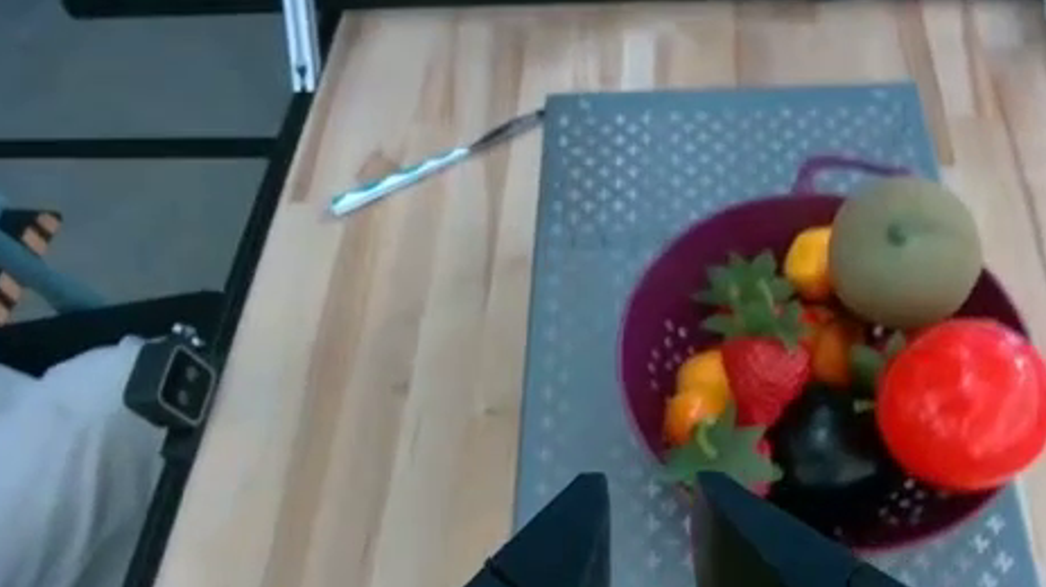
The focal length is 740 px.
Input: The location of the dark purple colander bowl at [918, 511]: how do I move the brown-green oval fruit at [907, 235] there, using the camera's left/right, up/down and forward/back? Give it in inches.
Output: right by 0.4 inches / down by 3.6 inches / forward by 0.7 inches
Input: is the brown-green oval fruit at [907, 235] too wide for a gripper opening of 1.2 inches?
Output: yes
